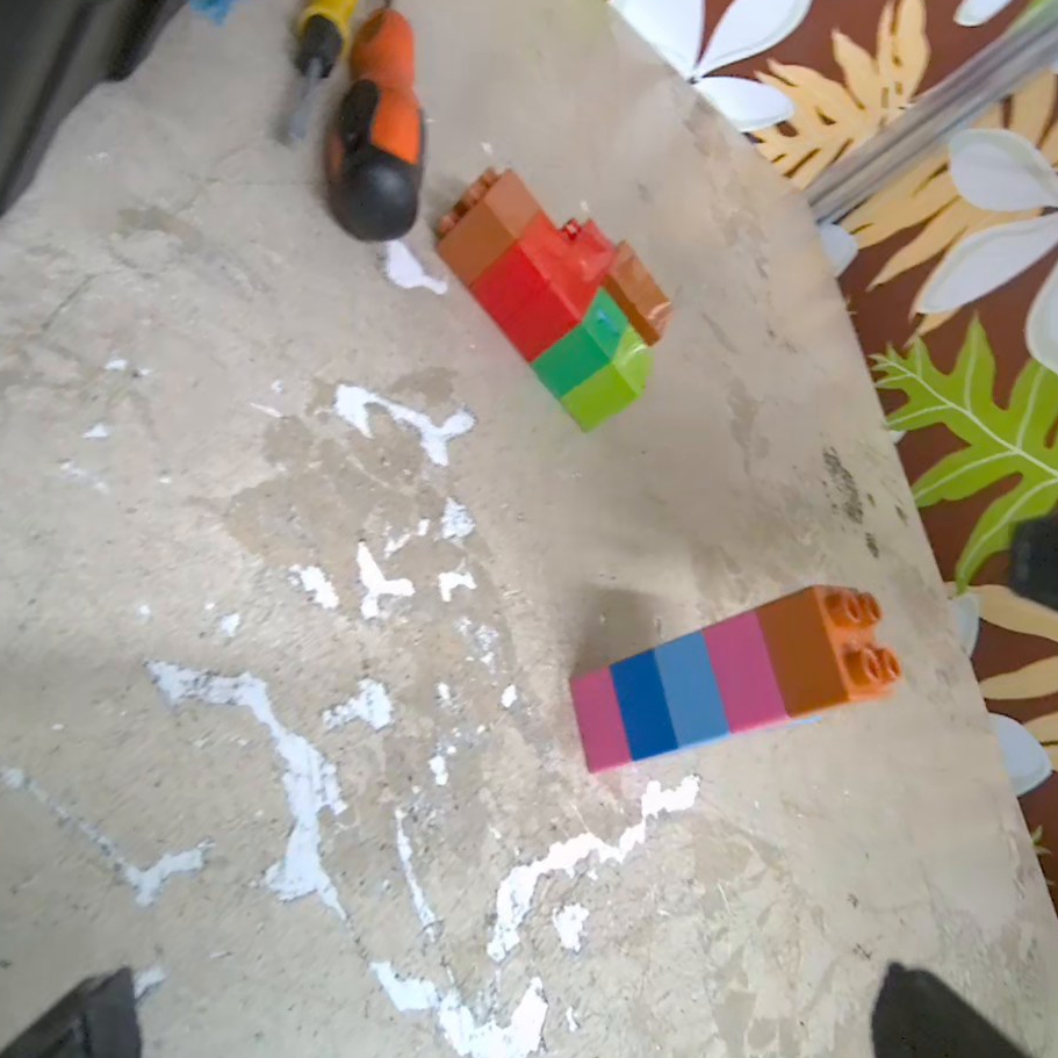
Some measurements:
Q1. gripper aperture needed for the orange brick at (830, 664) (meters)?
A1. 0.032 m

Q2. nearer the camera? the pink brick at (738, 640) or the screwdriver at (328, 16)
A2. the pink brick

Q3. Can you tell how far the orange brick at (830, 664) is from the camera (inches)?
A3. 8.4 in

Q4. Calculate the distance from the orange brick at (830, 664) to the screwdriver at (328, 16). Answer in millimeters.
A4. 274 mm

